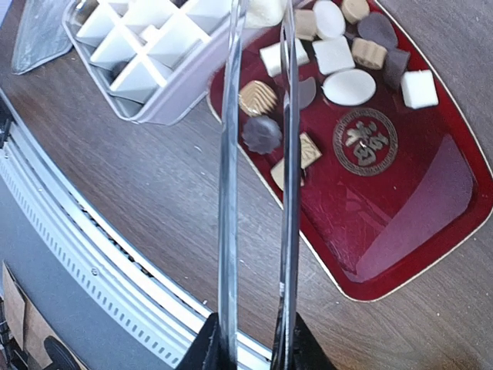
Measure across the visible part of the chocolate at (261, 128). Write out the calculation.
Physical size ≈ 2.9 cm
Edge pixels: (261, 116), (261, 153)
Apparent size = 153 - 116 = 37 px
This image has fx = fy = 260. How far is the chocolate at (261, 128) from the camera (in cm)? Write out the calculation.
Distance from the camera = focal length * physical size / apparent size = 260 * 2.9 / 37 = 20.4 cm
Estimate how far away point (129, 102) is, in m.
0.212
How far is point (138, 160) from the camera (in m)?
0.249
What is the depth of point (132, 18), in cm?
17.9
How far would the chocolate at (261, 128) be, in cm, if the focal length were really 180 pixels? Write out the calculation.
Distance from the camera = focal length * physical size / apparent size = 180 * 2.9 / 37 = 14.1 cm
